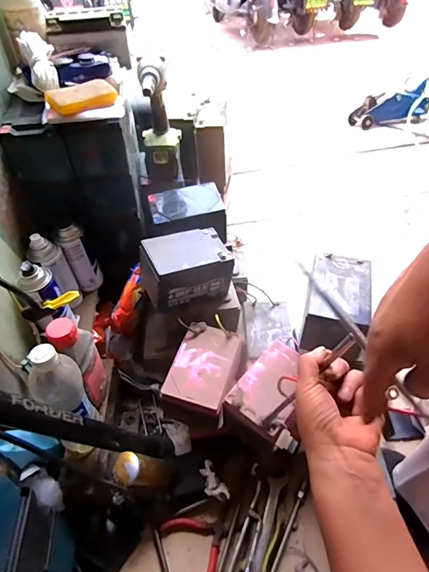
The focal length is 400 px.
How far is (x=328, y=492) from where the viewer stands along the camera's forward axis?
13.50 inches

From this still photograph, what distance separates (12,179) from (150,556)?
0.664 m

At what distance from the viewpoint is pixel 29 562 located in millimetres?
463

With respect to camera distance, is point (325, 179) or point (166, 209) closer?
point (166, 209)

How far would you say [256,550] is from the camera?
62.4 cm

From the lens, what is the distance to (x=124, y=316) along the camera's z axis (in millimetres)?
764

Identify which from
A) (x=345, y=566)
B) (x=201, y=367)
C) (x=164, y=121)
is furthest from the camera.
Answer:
(x=164, y=121)

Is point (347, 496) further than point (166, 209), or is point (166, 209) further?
point (166, 209)

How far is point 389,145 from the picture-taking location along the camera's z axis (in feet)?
5.259

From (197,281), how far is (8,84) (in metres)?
0.490

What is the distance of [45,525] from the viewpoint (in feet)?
1.699

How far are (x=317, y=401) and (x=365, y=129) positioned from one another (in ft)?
5.442

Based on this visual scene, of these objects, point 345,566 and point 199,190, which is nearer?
point 345,566

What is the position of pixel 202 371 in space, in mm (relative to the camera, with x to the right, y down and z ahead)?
(-20, 140, 646)

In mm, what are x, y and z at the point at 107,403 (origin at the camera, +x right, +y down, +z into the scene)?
(-188, 205, 693)

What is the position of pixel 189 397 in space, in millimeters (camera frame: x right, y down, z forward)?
(-38, 175, 620)

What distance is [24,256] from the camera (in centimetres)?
68.4

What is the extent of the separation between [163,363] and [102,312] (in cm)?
17.6

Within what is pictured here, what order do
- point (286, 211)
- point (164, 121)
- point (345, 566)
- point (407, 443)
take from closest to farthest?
1. point (345, 566)
2. point (407, 443)
3. point (164, 121)
4. point (286, 211)

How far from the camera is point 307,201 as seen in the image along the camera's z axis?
149.7cm

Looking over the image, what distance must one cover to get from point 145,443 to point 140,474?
105 mm

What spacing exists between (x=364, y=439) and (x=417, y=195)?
1187mm

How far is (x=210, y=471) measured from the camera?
679mm
